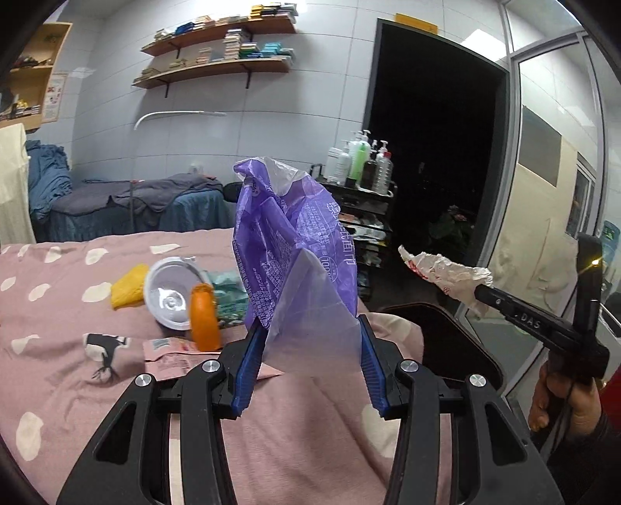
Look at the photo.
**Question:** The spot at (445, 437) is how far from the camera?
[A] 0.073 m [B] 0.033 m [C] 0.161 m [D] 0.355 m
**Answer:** [C]

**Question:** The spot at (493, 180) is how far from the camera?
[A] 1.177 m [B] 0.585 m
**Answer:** [A]

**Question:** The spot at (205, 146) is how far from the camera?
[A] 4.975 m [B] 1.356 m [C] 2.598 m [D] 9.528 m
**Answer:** [B]

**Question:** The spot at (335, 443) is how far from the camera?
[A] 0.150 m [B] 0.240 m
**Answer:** [A]

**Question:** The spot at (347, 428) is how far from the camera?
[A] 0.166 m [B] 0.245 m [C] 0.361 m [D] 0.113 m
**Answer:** [A]

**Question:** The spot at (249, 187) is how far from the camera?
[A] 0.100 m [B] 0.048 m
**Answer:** [A]

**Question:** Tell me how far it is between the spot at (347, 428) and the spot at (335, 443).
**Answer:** 0.020 m

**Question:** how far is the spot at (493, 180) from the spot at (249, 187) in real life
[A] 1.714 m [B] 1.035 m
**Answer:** [A]

